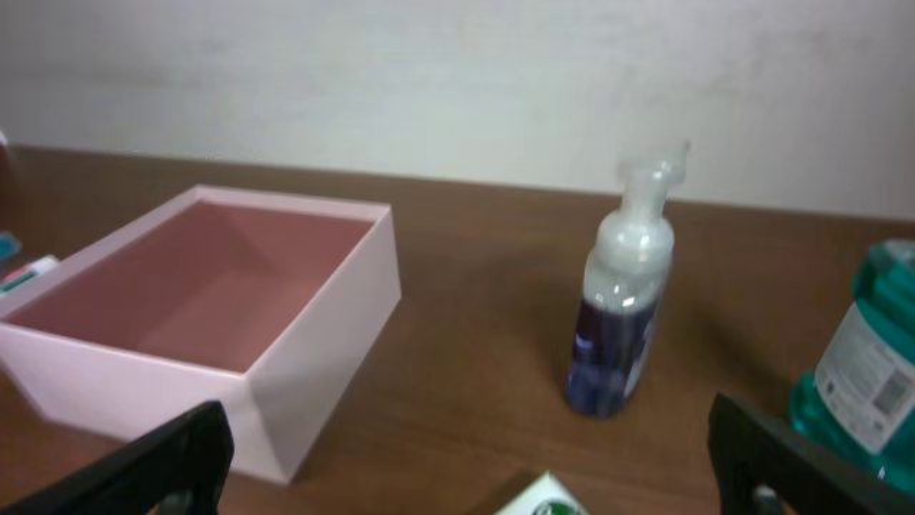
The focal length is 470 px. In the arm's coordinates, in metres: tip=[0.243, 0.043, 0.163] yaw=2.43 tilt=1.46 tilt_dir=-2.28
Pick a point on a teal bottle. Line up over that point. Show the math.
Teal bottle: at (852, 398)
Where the gripper would land: below the image
Gap right in the image ≈ 0.208 m
Gap up in the image ≈ 0.108 m
Image right, in the arm's axes = (cos(yaw), sin(yaw)) = (cos(2.43), sin(2.43)) = (-0.757, 0.653)
Image up, in the arm's axes = (-sin(yaw), cos(yaw)) = (-0.653, -0.757)
Move = gap right × image right + gap up × image up = 0.208 × (-0.757, 0.653) + 0.108 × (-0.653, -0.757) = (-0.228, 0.054) m
New position = tip + move = (0.243, 0.043) + (-0.228, 0.054) = (0.015, 0.097) m
Distance to move = √((-0.228)² + 0.054²) = 0.234 m
Lined up to begin with (within 0.02 m)? 0.234 ≥ 0.02, so no
